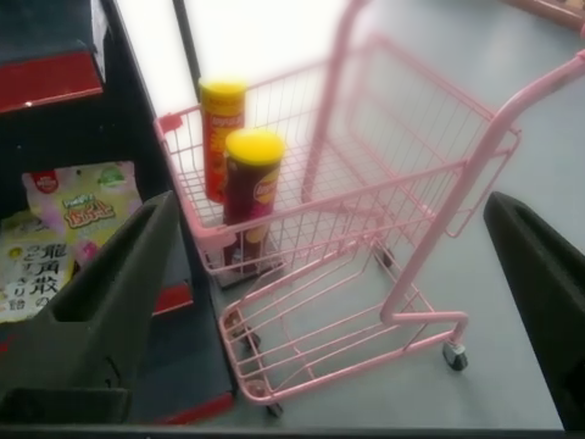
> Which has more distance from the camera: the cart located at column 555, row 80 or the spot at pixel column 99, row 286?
cart located at column 555, row 80
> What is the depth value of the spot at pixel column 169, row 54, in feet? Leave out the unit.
7.8
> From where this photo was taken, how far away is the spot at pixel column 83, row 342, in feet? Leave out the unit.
0.2
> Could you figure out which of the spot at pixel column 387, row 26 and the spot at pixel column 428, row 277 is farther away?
spot at pixel column 387, row 26
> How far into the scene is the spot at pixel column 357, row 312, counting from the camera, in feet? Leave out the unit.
4.1
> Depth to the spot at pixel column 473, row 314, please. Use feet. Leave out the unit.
4.1
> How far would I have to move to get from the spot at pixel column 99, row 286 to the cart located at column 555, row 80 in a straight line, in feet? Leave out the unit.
1.9
